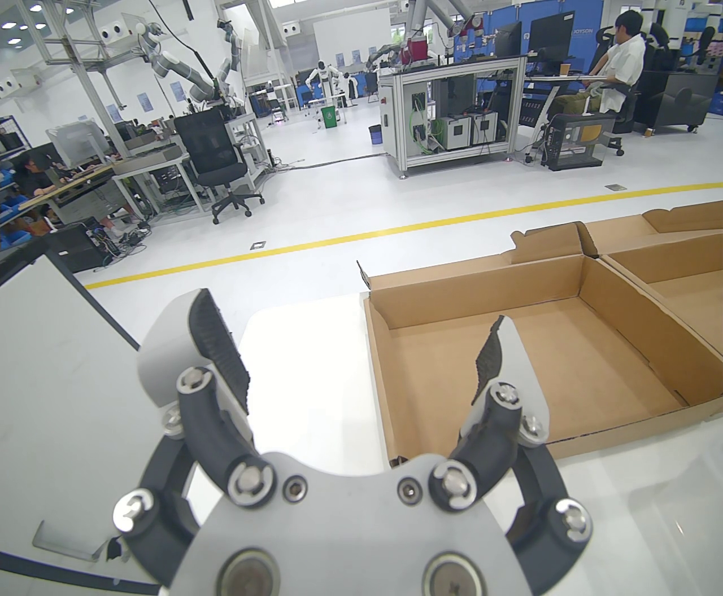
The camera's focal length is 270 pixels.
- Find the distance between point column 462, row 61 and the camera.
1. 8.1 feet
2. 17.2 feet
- 1.
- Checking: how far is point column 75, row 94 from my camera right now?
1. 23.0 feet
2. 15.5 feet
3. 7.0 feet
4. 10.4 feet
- 4.
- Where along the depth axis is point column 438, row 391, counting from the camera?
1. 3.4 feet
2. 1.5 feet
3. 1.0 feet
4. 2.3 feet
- 3.
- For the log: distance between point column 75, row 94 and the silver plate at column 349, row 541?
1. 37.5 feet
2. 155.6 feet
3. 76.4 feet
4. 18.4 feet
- 4.
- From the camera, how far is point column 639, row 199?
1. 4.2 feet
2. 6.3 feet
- 2.
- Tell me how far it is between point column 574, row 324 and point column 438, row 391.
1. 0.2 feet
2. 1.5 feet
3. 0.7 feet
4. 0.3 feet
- 3.
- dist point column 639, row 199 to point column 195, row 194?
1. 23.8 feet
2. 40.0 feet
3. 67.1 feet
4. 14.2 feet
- 4.
